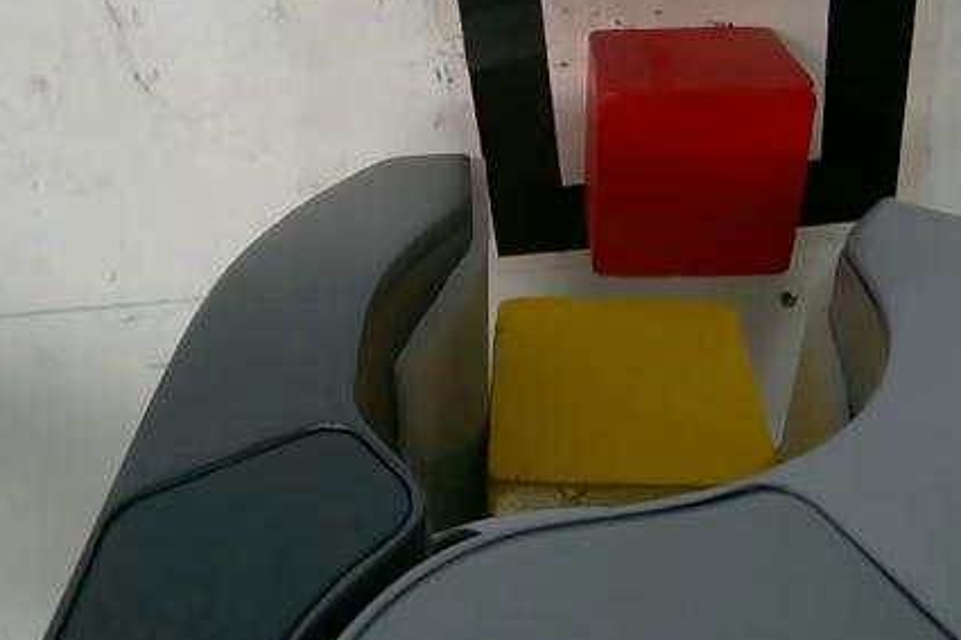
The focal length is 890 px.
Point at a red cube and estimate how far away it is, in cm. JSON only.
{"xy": [702, 111], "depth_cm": 15.8}
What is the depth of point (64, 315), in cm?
24.5
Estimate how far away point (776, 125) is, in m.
0.158
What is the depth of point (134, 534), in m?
0.070
